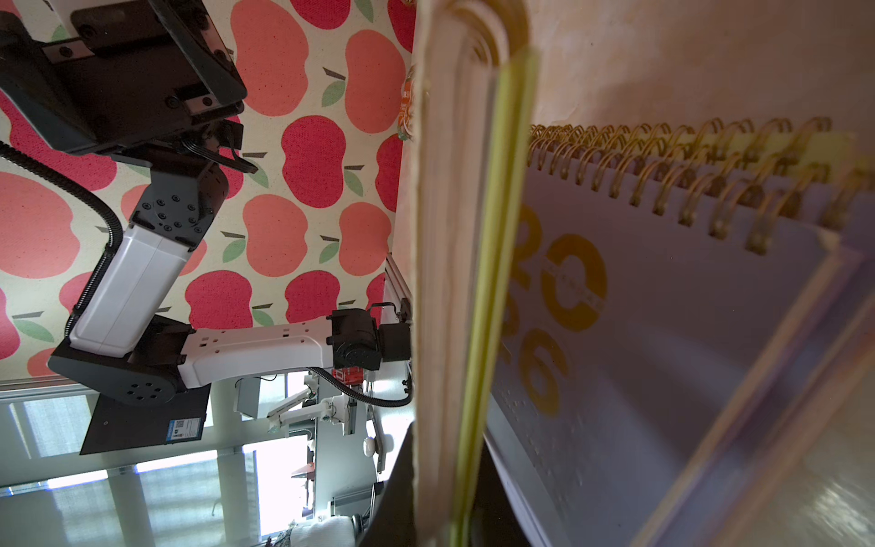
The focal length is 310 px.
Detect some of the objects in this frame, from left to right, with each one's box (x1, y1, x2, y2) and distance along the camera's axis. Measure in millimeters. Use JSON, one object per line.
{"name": "apple print fabric", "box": [0, 0, 415, 382], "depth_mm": 748}
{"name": "black flat panel", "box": [80, 385, 210, 455], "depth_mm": 774}

